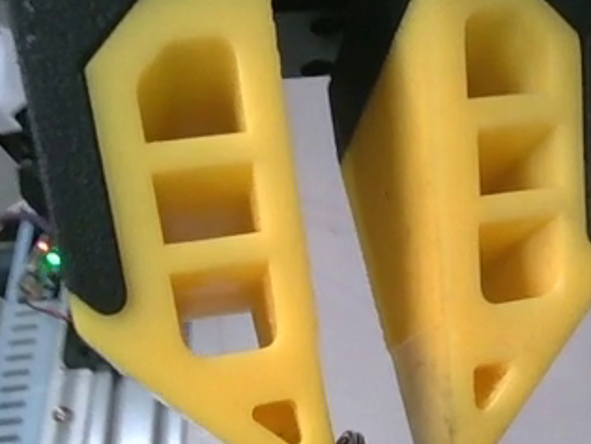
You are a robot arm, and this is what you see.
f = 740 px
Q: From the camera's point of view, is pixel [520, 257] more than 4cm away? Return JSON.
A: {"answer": true}
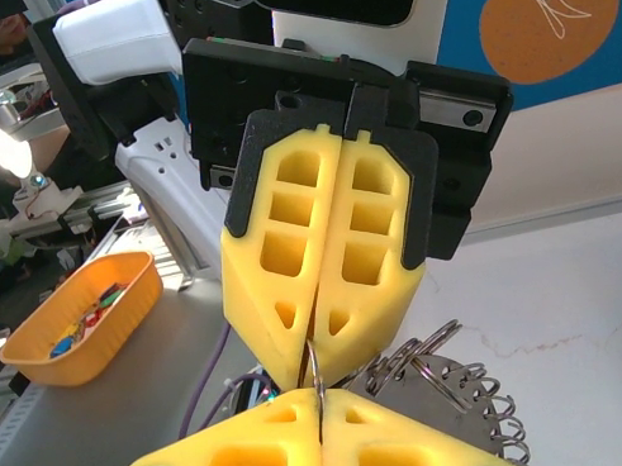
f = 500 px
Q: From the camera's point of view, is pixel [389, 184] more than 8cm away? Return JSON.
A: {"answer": true}
